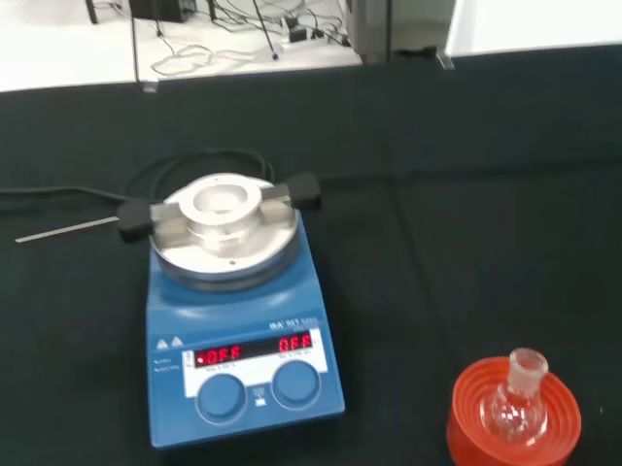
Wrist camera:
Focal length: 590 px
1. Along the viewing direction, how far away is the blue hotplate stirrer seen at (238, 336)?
20.4 inches.
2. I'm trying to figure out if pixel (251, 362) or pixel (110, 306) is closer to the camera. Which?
Pixel (251, 362).
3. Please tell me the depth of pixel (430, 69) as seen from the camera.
39.1 inches.
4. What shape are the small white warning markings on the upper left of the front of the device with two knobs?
Triangles
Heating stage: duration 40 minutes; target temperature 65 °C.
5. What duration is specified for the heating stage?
The specified duration for the heating stage is 40 minutes.
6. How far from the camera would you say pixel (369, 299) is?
24.1 inches.
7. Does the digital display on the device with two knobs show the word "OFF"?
Yes, the display shows the word "OFF".
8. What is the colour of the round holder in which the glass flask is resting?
Orange-red
